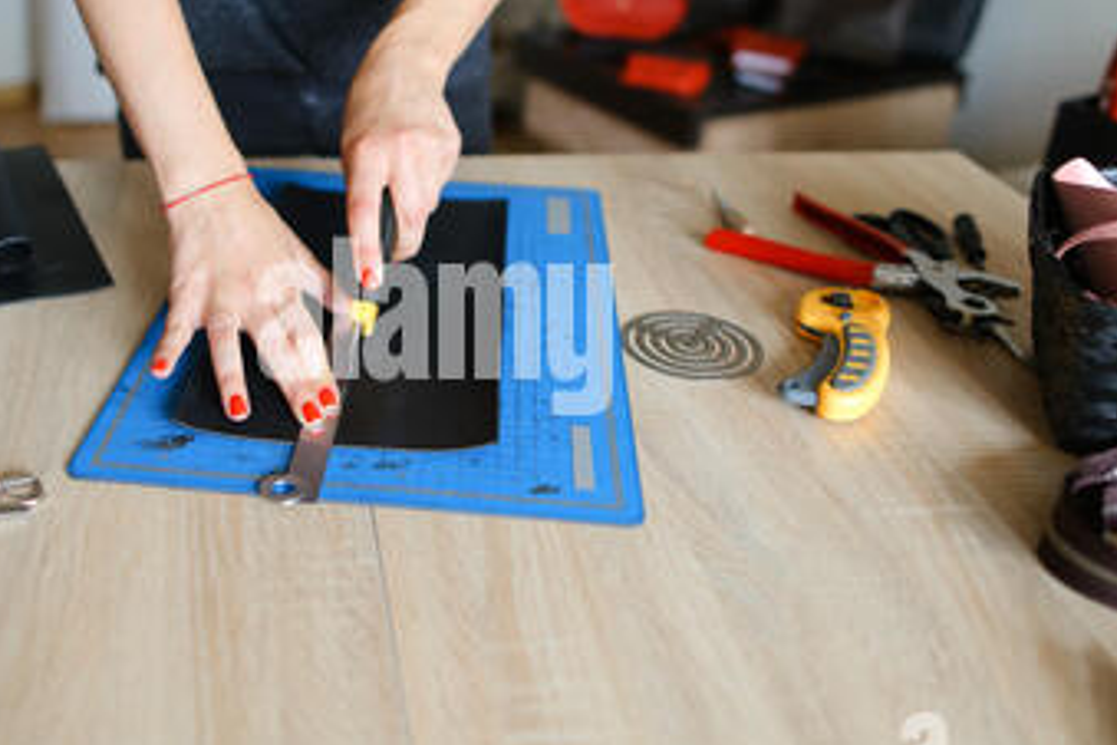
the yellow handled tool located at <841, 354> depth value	925mm.
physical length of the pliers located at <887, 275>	211mm.
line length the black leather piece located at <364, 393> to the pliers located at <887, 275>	384mm.
